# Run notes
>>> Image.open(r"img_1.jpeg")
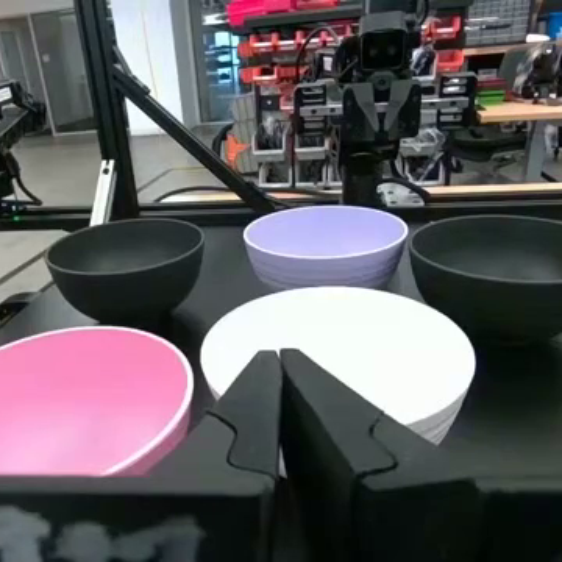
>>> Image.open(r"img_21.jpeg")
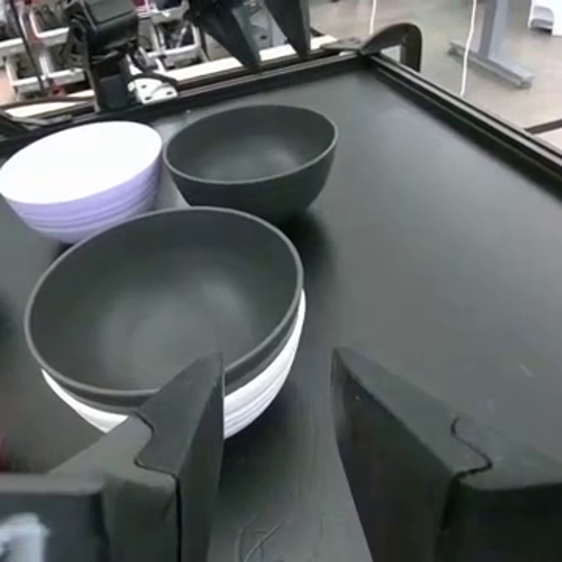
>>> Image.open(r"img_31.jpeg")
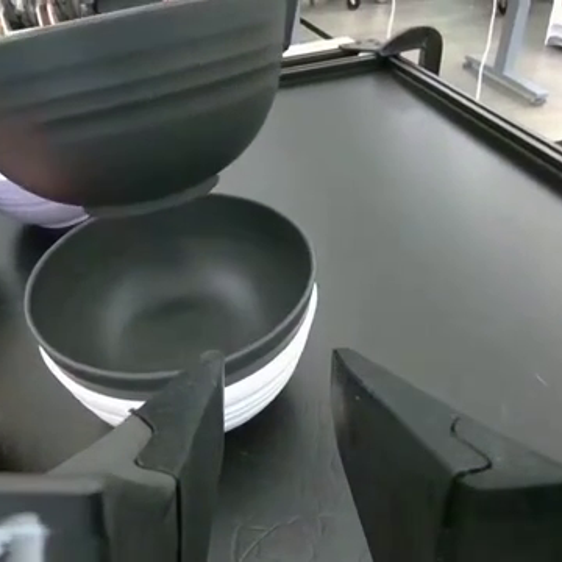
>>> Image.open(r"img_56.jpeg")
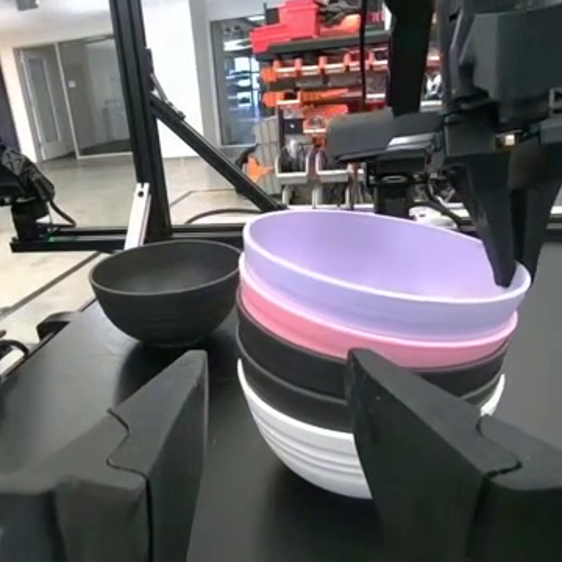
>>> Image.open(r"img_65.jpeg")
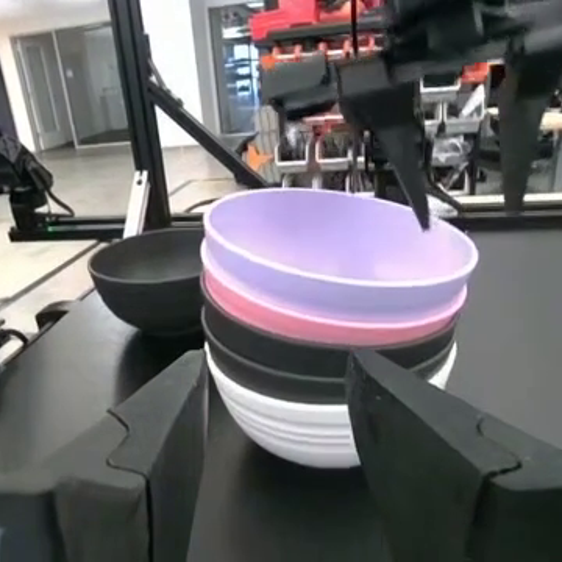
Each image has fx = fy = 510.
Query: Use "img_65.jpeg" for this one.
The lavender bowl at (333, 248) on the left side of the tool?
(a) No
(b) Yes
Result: (a)
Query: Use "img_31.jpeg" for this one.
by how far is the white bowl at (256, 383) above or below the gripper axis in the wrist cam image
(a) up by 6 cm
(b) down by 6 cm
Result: (b)
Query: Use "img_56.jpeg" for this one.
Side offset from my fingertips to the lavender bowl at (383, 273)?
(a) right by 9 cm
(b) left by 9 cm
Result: (a)
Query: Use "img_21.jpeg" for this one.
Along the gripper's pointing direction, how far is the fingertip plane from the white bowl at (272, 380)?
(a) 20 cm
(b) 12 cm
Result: (b)
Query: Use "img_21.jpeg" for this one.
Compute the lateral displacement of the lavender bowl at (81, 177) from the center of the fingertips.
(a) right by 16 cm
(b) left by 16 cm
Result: (b)
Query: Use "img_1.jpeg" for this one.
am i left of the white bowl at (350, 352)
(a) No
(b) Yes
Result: (b)
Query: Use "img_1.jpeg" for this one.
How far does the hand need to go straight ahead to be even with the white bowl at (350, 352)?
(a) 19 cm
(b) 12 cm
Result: (a)
